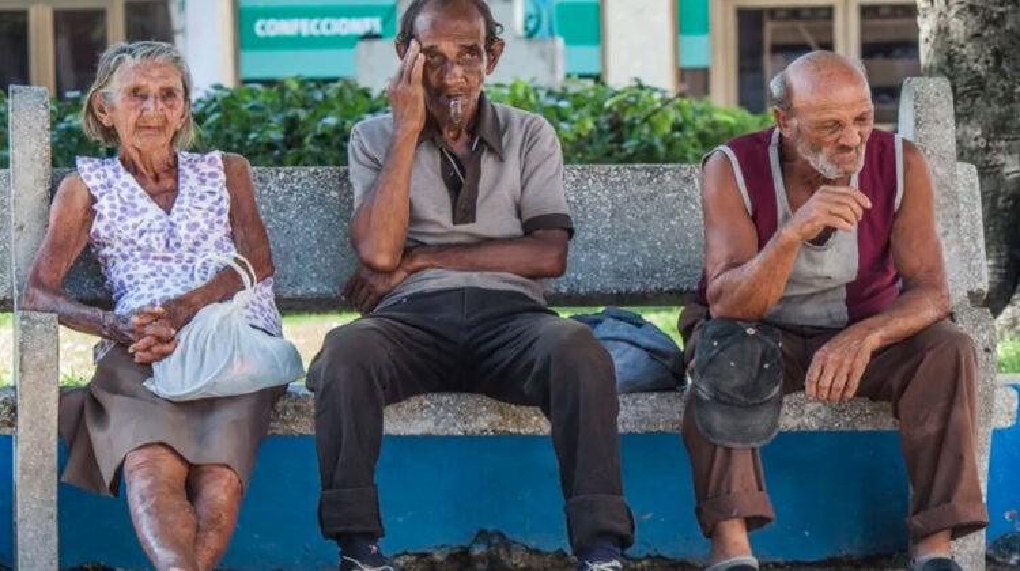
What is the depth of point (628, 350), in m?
9.164
